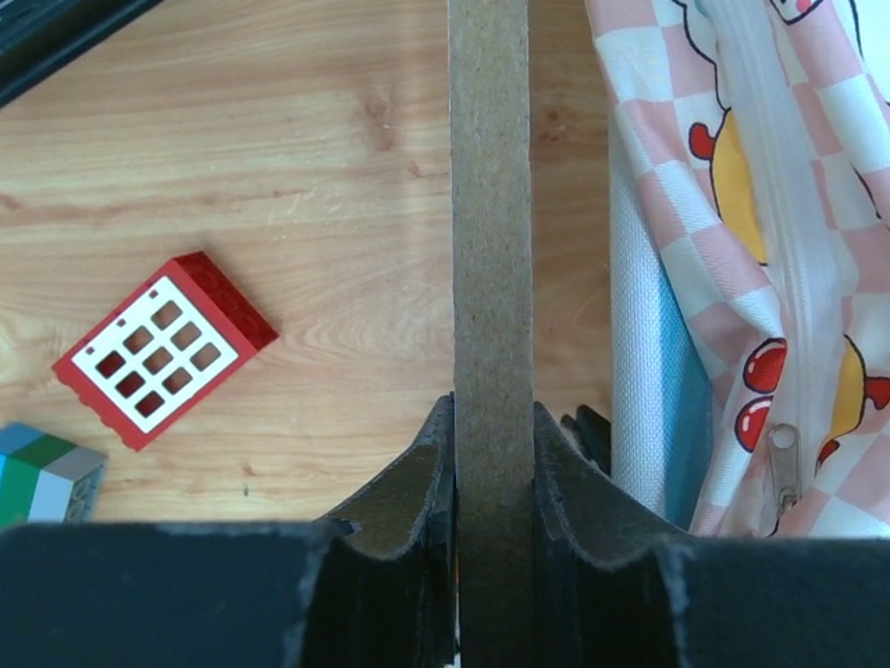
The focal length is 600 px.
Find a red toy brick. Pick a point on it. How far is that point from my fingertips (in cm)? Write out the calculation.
Where the fingertips would meet: at (497, 410), depth ≈ 14.9 cm
Red toy brick: at (187, 330), depth ≈ 31.2 cm
Forward = object depth − fingertip depth = 31.2 − 14.9 = 16.3 cm
Right of the fingertips ≈ -16.3 cm
Down from the fingertips ≈ -2.2 cm
Straight-line distance = √(forward² + right² + down²) = √(16.3² + (-16.3)² + (-2.2)²) = 23.2 cm
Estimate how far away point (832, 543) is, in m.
0.034
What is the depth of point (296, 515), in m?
0.377
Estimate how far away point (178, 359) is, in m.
0.315
